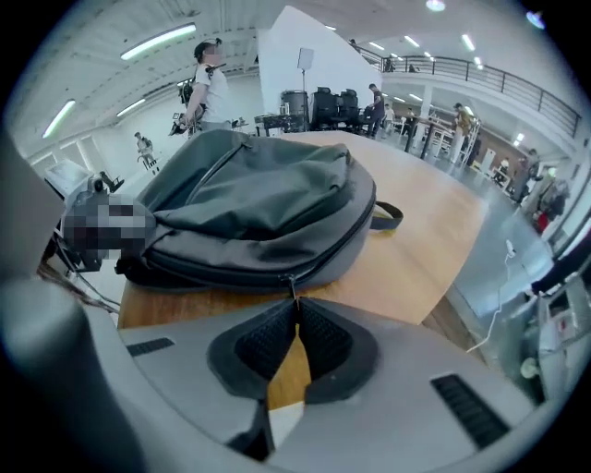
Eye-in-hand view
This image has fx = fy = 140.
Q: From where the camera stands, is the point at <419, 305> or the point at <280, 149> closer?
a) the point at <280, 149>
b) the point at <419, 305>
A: b
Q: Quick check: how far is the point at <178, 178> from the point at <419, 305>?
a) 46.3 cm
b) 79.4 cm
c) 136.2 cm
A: a
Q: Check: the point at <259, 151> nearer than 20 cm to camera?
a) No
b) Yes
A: a
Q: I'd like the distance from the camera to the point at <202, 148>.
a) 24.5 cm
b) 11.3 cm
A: a
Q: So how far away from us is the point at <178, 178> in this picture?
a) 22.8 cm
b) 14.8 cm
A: a
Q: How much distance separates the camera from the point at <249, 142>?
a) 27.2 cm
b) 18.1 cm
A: a
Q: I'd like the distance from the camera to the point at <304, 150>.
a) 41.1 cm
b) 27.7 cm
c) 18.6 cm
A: b
